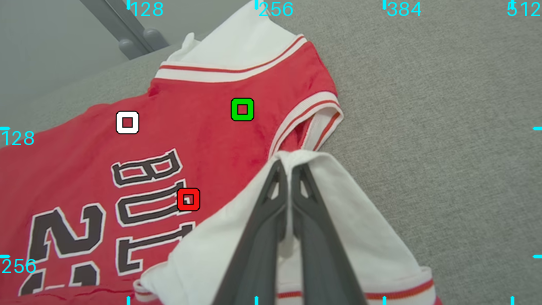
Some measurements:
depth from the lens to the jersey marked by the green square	0.22 m
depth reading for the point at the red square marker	0.19 m
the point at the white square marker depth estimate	0.24 m
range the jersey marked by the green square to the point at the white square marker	0.11 m
